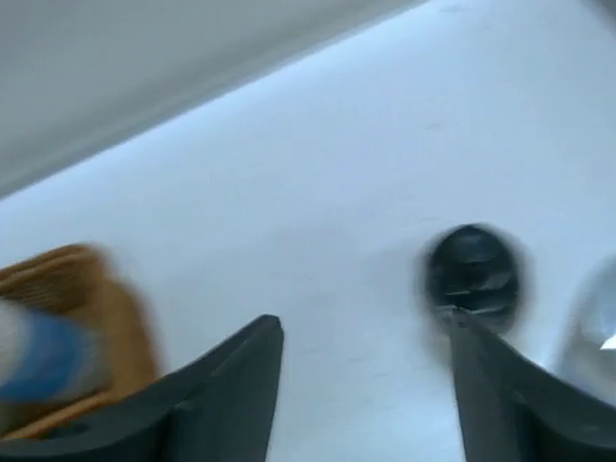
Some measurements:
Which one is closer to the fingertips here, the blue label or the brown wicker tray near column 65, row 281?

The blue label

